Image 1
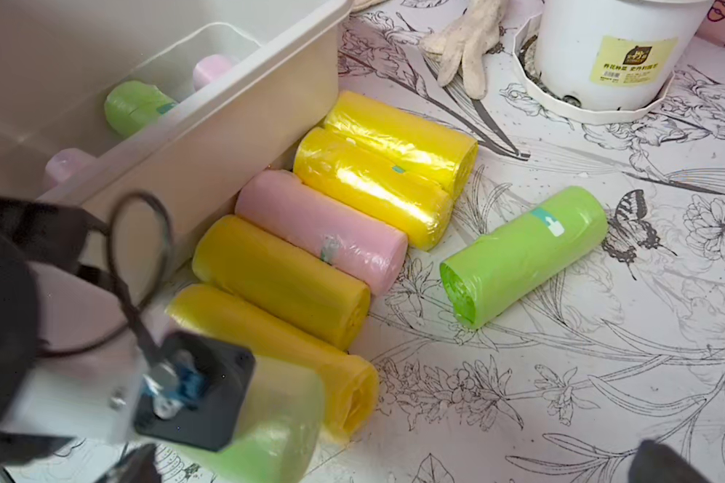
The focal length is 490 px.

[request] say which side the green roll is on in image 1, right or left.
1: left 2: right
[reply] 2
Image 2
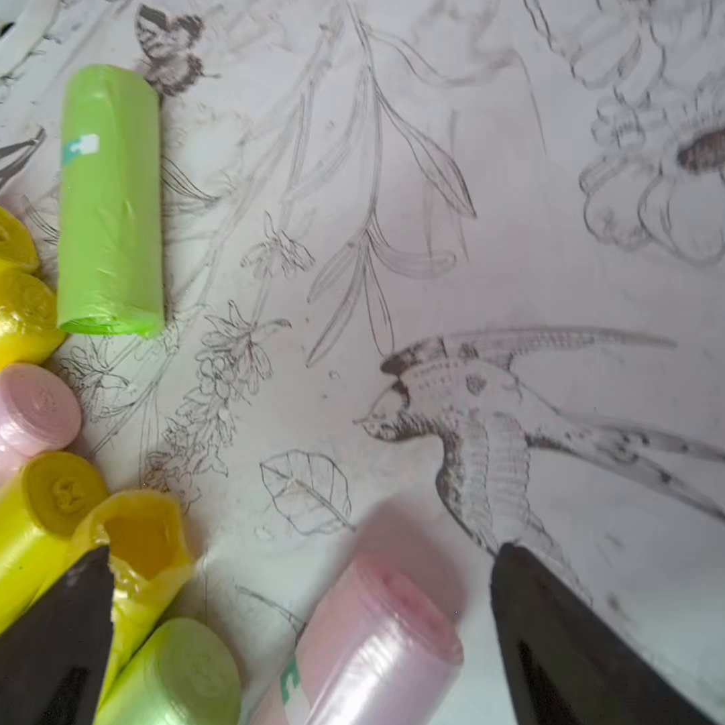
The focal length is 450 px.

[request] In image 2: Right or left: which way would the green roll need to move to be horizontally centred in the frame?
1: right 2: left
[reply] 1
